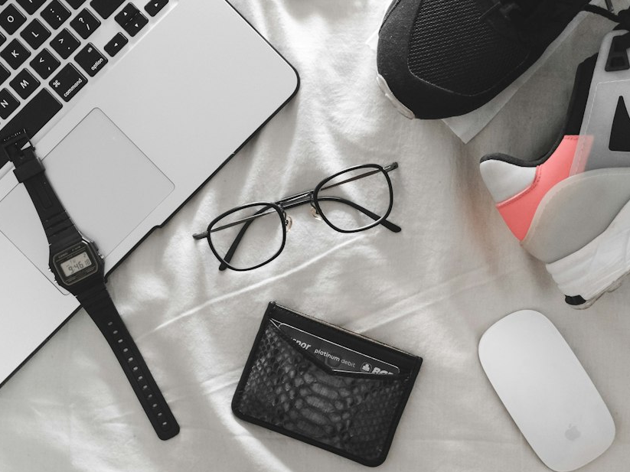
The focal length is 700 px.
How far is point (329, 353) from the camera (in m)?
0.669
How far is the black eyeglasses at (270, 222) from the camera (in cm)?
68.8
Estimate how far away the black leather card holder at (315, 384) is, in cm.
67.2
